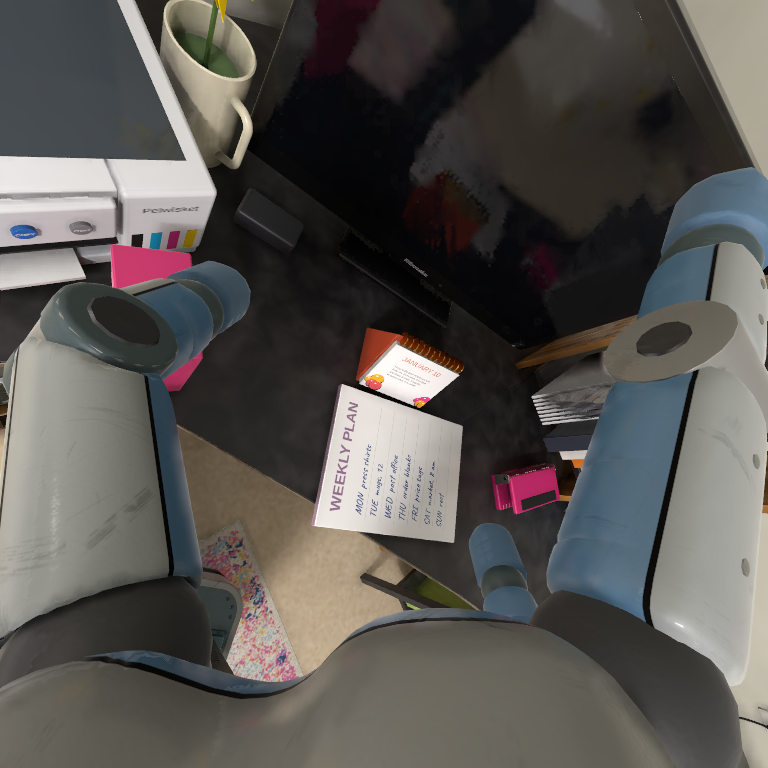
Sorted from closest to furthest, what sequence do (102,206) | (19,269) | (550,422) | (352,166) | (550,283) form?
(102,206) → (19,269) → (352,166) → (550,283) → (550,422)

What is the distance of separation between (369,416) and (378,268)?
0.888 feet

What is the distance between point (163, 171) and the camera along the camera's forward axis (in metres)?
0.359

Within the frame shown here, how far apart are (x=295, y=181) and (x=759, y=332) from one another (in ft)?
2.001

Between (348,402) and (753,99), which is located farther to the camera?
(753,99)

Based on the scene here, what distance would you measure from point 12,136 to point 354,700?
0.457m

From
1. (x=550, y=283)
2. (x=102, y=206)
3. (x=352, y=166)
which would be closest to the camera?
(x=102, y=206)

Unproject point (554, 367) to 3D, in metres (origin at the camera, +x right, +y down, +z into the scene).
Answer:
(0.367, -0.036, 0.796)

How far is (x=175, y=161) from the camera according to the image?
1.205 feet

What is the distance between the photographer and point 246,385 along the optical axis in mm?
503

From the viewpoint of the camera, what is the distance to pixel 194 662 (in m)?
0.045

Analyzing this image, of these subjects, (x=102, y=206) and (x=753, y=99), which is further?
(x=753, y=99)

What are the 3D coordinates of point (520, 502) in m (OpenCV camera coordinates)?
(0.263, 0.228, 0.711)

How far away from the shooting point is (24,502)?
0.047 metres

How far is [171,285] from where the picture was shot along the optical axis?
9.2cm

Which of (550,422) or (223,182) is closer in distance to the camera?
(223,182)

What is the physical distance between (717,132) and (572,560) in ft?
1.755

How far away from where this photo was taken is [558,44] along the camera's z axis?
347 mm

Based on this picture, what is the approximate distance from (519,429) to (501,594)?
0.734m

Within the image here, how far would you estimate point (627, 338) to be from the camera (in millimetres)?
74

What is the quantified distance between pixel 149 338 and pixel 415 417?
0.588 metres

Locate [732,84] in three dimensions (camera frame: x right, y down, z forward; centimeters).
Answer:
(69.7, -59.9, 73.9)

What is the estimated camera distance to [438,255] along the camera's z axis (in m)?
0.624
